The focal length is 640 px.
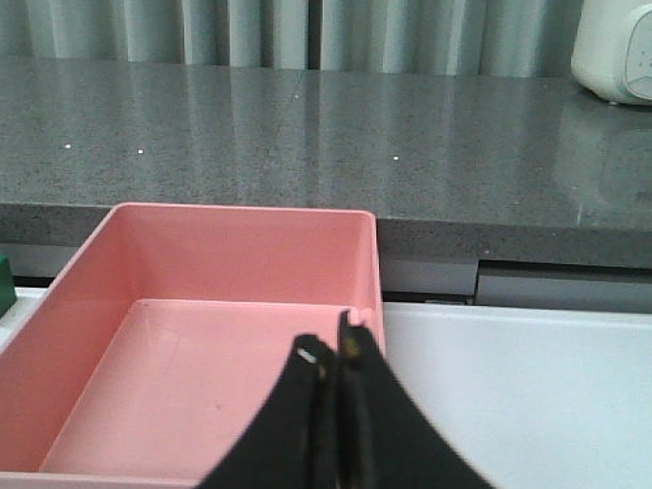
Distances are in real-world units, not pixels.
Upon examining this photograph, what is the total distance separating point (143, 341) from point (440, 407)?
0.854 feet

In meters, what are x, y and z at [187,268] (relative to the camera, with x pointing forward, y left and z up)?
(0.615, 0.132, -0.023)

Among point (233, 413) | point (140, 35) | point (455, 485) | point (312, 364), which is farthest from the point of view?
point (140, 35)

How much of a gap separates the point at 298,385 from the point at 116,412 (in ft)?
1.447

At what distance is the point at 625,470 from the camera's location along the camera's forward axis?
1.537 ft

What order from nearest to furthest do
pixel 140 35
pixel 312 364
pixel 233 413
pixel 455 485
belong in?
1. pixel 455 485
2. pixel 312 364
3. pixel 233 413
4. pixel 140 35

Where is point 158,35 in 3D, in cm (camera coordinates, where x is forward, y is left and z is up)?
(119.2, 31.5, 39.2)

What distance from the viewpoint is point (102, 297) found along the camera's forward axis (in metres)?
0.550

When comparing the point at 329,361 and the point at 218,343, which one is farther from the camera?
the point at 218,343

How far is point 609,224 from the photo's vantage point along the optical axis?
609 millimetres

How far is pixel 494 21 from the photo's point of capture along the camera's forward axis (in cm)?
116.8

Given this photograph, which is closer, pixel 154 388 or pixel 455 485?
pixel 455 485

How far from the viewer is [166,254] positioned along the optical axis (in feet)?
1.997

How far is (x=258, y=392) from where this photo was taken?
519 mm

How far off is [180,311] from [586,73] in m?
0.758

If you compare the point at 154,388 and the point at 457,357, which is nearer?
the point at 154,388

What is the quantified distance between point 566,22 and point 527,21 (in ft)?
0.244

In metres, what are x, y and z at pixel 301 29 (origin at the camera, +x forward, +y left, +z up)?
(1.157, 0.045, 0.393)

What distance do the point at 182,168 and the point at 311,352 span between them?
24.74 inches

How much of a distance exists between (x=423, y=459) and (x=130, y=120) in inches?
32.99

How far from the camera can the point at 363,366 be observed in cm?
9.8

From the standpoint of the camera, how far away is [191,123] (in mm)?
850

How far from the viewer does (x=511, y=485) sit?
454 mm
